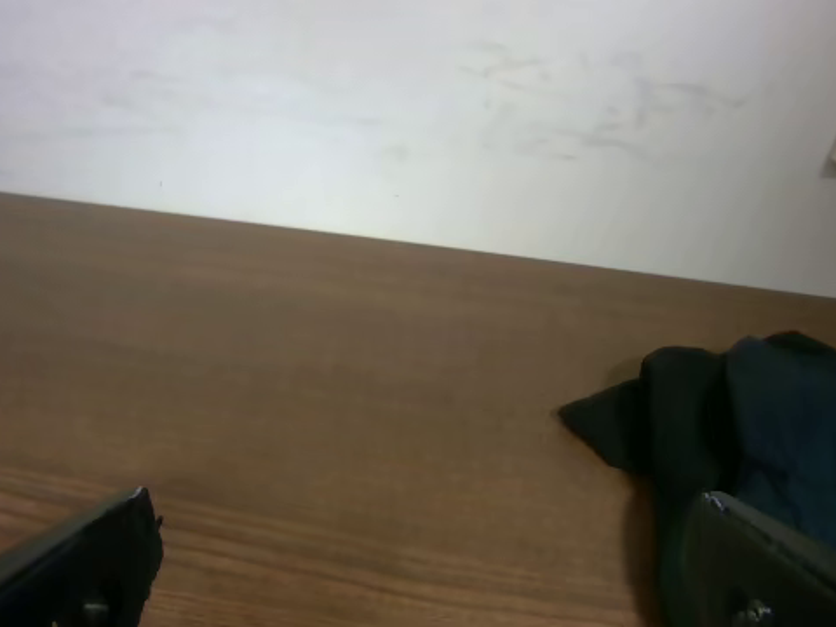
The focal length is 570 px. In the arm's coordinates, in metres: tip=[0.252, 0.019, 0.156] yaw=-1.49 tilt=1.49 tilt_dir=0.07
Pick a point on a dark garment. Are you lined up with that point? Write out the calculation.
Dark garment: pixel (819, 432)
Where the gripper would land, going straight down: below the picture
Offset right in the picture ≈ 0.225 m
Offset up in the picture ≈ 0.168 m
Picture right, in the arm's axes = (cos(yaw), sin(yaw)) = (cos(-1.49), sin(-1.49)) = (0.081, -0.997)
Picture up, in the arm's axes = (-sin(yaw), cos(yaw)) = (0.997, 0.081)
Move = offset right * picture right + offset up * picture up = 0.225 * (0.081, -0.997) + 0.168 * (0.997, 0.081) = (0.186, -0.211) m
Goal = tip + move = (0.252, 0.019) + (0.186, -0.211) = (0.438, -0.192) m
Length of the move = sqrt(0.186^2 + (-0.211)^2) = 0.281 m
Lined up (within 0.02 m)? 0.281 >= 0.02, so no
